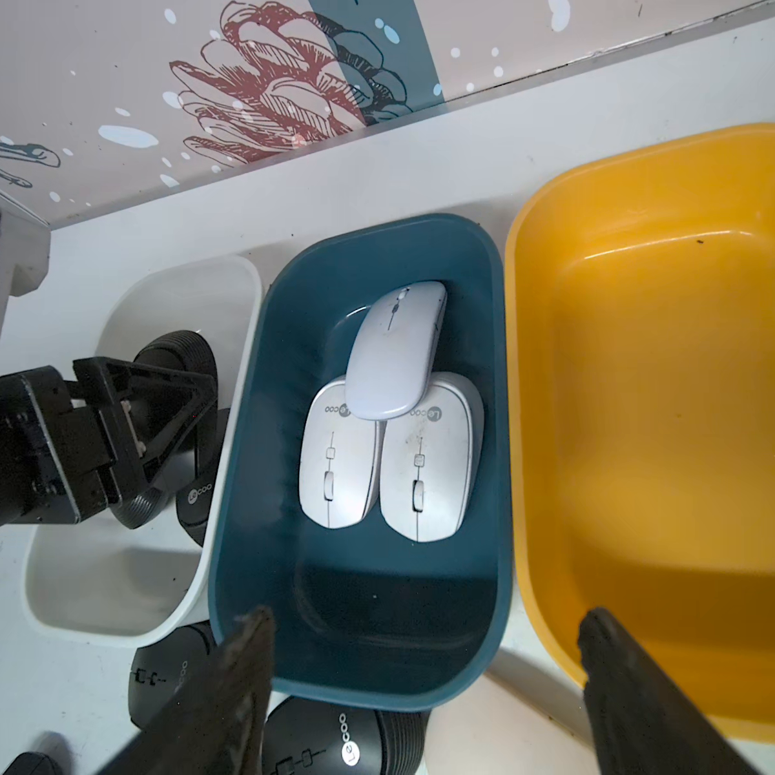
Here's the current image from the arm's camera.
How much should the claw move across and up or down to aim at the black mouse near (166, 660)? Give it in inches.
Left 6.5 inches; down 7.0 inches
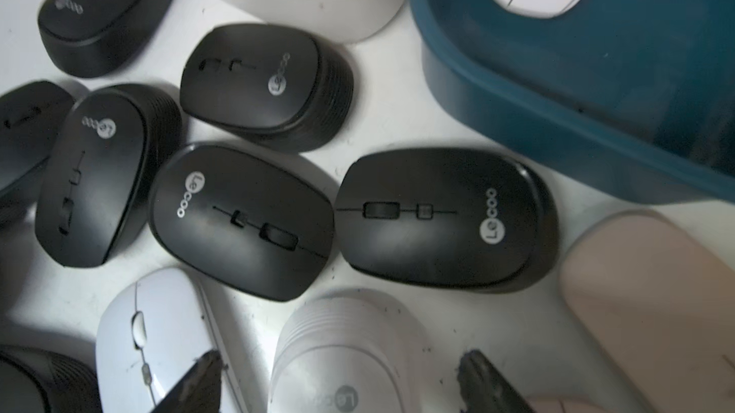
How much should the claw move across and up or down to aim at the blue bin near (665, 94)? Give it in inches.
Right 6.0 inches; up 1.8 inches
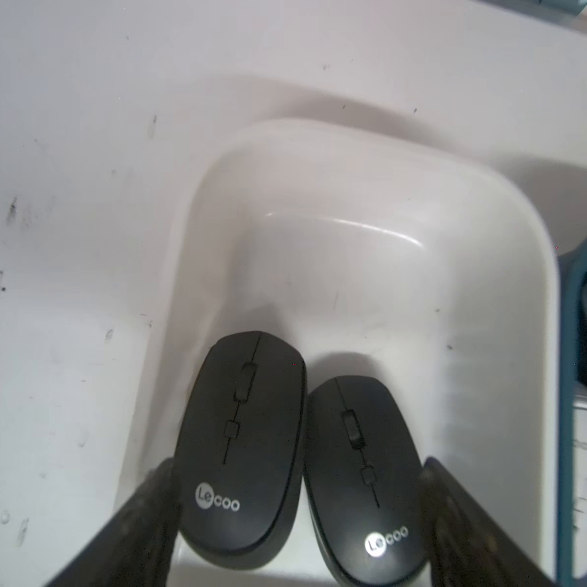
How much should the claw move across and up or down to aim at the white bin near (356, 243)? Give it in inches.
Right 1.4 inches; up 0.8 inches
